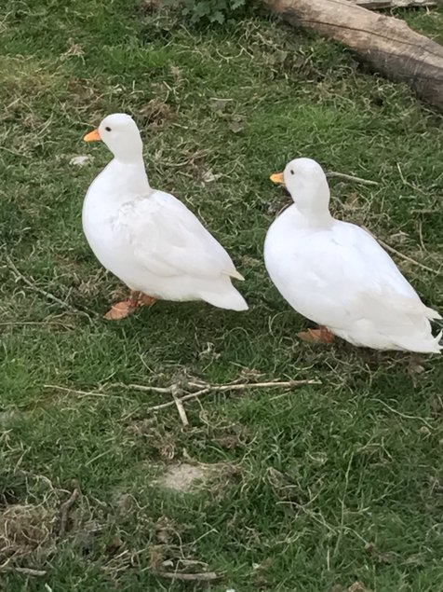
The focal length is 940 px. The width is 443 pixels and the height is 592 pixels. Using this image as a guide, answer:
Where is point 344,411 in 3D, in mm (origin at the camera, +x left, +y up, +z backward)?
(-436, -408, -3318)

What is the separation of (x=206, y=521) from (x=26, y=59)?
129 inches

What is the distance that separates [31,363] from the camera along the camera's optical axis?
3512 millimetres

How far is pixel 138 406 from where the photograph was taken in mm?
3326

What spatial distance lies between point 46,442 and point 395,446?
3.90ft

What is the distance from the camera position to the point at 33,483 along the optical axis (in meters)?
3.04

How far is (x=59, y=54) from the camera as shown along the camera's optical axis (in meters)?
5.34

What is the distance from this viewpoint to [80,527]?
2.88m

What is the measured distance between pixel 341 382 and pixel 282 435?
337mm

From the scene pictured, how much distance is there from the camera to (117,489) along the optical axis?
9.99 ft

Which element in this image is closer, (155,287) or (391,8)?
(155,287)

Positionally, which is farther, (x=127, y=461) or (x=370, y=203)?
(x=370, y=203)

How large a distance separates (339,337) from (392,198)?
1.07 m

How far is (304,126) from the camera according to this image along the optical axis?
16.0 ft

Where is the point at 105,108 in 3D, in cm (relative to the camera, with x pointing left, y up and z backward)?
(61, 99, -497)

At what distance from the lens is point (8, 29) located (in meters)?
5.50

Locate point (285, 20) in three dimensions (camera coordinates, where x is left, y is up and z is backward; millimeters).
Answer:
(-377, 1625, -5555)

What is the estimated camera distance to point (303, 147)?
186 inches

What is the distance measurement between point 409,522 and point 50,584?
3.70 feet

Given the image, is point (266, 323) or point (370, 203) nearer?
point (266, 323)

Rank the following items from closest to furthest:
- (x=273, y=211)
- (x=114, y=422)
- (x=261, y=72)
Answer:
1. (x=114, y=422)
2. (x=273, y=211)
3. (x=261, y=72)

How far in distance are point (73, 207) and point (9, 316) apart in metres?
0.79

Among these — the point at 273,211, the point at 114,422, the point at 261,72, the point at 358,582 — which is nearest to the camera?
the point at 358,582
